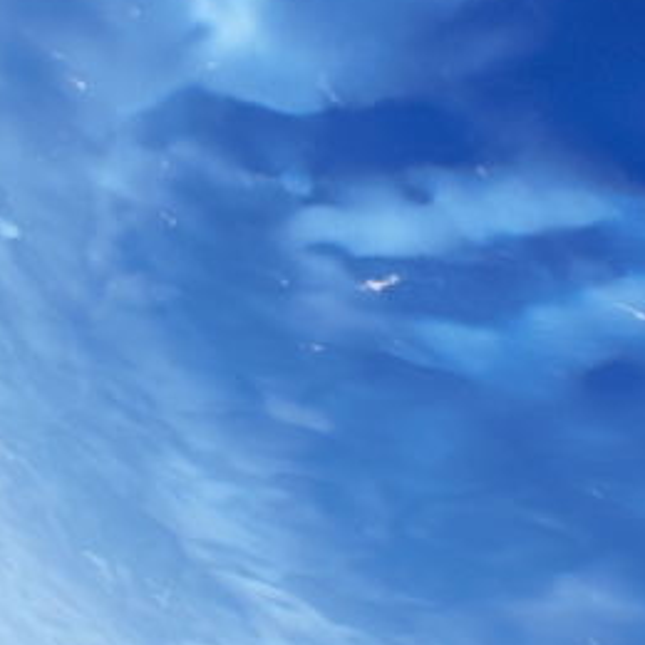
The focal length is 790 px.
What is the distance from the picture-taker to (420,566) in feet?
47.0

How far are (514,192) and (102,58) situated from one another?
5.64 m

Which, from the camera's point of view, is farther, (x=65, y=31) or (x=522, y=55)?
(x=65, y=31)

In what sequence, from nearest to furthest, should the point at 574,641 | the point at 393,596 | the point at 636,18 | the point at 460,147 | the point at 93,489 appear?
1. the point at 636,18
2. the point at 460,147
3. the point at 574,641
4. the point at 393,596
5. the point at 93,489

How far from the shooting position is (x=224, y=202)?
11.1 metres

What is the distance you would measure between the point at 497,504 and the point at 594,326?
3.82 m

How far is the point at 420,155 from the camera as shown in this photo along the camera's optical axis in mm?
9144

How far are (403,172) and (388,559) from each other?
8009 millimetres

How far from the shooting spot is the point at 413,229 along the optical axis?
9.83 metres

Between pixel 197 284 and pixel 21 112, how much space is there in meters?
3.91

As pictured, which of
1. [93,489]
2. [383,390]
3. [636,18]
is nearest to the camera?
[636,18]

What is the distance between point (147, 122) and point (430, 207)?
4.11 meters

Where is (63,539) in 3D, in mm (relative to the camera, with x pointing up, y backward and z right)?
(-6882, -23882, -8243)

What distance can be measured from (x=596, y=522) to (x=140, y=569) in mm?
14276

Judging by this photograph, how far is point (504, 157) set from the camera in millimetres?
8703

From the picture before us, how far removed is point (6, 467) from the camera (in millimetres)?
22611

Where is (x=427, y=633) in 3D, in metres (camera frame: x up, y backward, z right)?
(-5.95, -15.65, 1.87)

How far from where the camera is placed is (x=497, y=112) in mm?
8441

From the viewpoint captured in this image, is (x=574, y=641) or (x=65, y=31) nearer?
(x=65, y=31)

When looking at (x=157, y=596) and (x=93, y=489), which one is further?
(x=157, y=596)

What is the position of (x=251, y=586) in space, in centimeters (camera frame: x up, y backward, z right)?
(-623, -1855, -176)

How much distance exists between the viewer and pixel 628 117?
790 cm

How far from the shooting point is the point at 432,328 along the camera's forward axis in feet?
35.0
